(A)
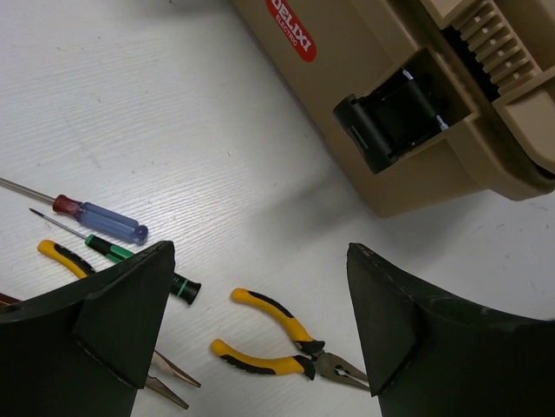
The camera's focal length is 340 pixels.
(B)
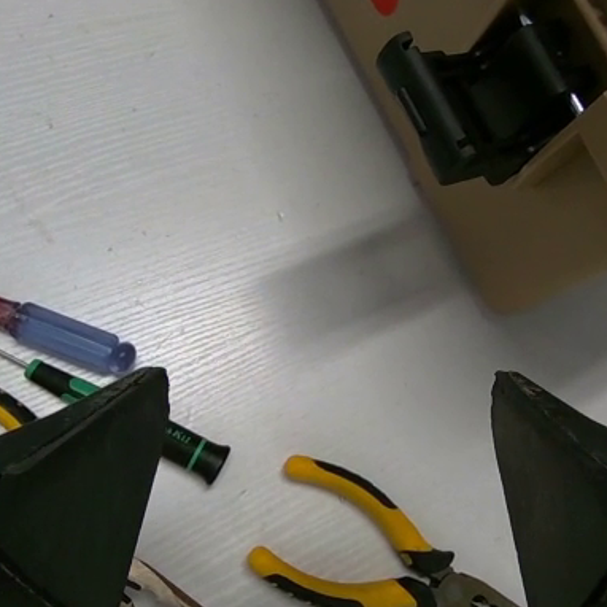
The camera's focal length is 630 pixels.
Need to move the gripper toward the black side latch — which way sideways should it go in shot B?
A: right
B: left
A
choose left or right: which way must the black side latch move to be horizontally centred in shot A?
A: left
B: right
A
